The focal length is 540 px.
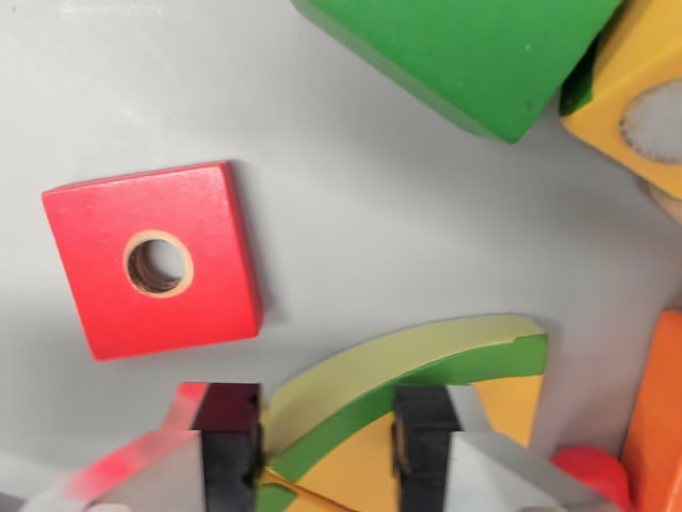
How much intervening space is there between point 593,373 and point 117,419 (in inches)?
4.15

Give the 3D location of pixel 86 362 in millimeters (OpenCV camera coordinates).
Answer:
(-59, 23, 120)

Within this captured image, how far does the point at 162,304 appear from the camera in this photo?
107mm

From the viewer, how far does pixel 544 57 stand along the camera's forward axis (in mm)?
76

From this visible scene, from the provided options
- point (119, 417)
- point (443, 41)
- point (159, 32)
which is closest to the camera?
point (443, 41)

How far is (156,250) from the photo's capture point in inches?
4.39

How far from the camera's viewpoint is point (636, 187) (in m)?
0.115

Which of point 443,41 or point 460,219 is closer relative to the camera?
point 443,41

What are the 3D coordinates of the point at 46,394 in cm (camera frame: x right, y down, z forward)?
(-6.9, 3.1, 12.1)

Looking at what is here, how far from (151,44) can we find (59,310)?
0.057 metres

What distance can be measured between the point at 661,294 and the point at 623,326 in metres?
0.010

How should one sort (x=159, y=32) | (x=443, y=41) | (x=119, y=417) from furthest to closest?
(x=119, y=417) > (x=159, y=32) > (x=443, y=41)

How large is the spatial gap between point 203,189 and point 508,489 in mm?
70

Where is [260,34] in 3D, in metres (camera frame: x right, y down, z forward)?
(-0.019, -0.040, 0.103)

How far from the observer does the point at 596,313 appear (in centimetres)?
12.2

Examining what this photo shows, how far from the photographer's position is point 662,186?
8.8cm

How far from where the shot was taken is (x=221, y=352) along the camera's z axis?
121 mm

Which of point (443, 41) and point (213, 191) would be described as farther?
point (213, 191)

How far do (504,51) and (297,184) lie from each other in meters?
0.050

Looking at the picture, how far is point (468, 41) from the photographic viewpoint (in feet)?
0.244

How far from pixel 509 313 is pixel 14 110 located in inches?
4.16

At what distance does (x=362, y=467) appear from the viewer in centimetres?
11.3

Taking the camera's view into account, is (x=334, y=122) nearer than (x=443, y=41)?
No
